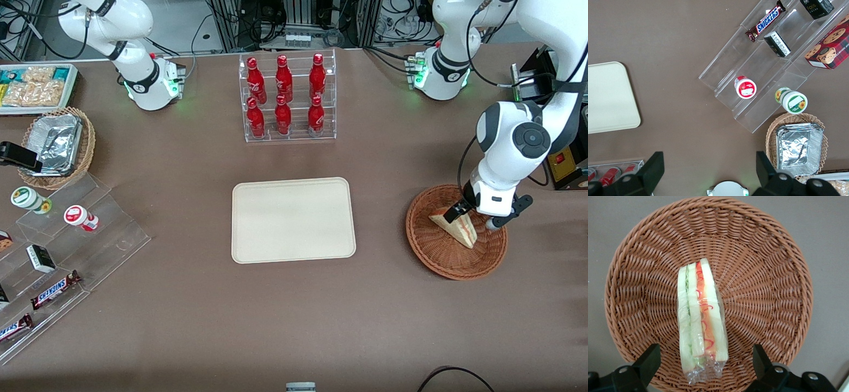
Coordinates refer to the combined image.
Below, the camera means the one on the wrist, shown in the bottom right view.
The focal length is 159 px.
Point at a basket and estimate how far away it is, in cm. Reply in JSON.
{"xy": [763, 265], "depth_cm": 25.9}
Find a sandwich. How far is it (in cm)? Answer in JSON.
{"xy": [701, 319], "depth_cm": 17.7}
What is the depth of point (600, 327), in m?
0.28
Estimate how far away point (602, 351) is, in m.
0.28
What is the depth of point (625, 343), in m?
0.23
